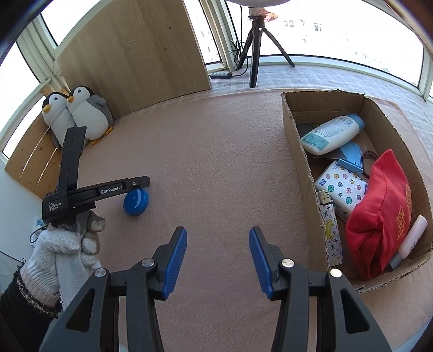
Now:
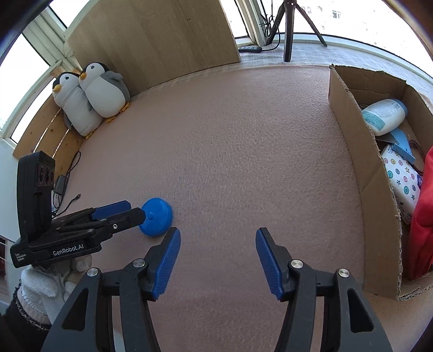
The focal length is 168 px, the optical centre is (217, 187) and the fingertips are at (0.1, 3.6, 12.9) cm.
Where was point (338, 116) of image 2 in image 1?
[289, 139]
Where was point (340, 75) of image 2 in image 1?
[289, 102]
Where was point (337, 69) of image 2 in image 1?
[288, 97]
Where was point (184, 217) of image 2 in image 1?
[157, 231]
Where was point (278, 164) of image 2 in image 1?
[231, 186]
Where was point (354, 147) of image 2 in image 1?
[299, 168]
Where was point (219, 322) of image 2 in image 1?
[186, 316]
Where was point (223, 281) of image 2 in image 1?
[187, 282]
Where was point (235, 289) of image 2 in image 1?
[197, 288]
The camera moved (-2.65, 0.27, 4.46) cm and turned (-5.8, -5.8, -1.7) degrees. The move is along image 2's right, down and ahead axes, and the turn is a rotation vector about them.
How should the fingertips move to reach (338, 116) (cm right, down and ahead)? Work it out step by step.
Match in image 1: (289, 139)
Lens distortion: too large to triangulate
Depth ≈ 16.0 cm
Right of the camera ≈ 15.8 cm
Down from the camera ≈ -9.4 cm
From the fingertips = (right, down, depth) − fingertips = (15.8, -9.4, 16.0) − (0.1, 3.6, 12.9) = (15.7, -13.0, 3.1) cm
Between the fingers? no
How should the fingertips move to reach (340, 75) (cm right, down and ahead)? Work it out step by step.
Match in image 1: (289, 102)
Lens distortion: too large to triangulate
Depth ≈ 13.8 cm
Right of the camera ≈ 16.4 cm
Down from the camera ≈ -15.1 cm
From the fingertips = (right, down, depth) − fingertips = (16.4, -15.1, 13.8) − (0.1, 3.6, 12.9) = (16.3, -18.7, 0.9) cm
Between the fingers? no
